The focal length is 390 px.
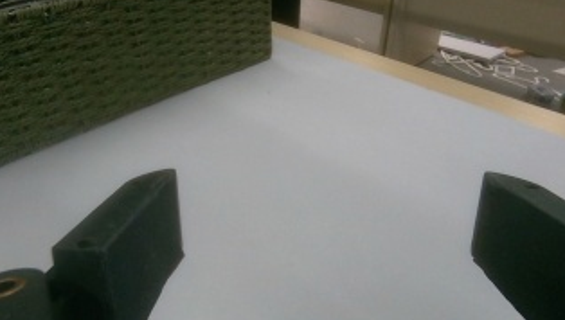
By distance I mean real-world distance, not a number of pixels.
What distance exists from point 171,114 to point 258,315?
25.5 centimetres

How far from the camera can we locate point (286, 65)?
51.7 centimetres

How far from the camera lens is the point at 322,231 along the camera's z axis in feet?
0.93

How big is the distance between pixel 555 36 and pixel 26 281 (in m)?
1.70

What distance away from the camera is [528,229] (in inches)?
3.17

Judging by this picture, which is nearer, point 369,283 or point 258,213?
point 369,283

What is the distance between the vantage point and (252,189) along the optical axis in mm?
319

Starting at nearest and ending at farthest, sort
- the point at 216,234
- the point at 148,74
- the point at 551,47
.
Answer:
the point at 216,234 < the point at 148,74 < the point at 551,47

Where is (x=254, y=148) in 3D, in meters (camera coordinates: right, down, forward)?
(-0.026, -0.011, 0.367)

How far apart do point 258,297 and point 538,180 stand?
0.847 ft

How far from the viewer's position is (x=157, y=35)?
40.2 centimetres

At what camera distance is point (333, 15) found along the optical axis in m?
2.35

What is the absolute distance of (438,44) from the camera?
222.3cm

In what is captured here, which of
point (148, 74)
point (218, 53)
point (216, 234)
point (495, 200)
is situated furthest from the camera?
point (218, 53)

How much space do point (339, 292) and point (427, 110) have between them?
0.26 meters

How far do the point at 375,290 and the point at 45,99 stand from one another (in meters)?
0.32

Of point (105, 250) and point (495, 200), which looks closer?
point (105, 250)

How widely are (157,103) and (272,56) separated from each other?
0.598 feet

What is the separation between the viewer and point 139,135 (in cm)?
38.3

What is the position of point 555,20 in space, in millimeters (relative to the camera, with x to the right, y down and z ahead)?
(948, -485, 1334)

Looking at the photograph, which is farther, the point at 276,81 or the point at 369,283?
the point at 276,81

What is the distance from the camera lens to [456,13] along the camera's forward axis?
156.3 centimetres

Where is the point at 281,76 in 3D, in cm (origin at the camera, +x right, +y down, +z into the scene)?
(-0.1, -10.4, 49.0)
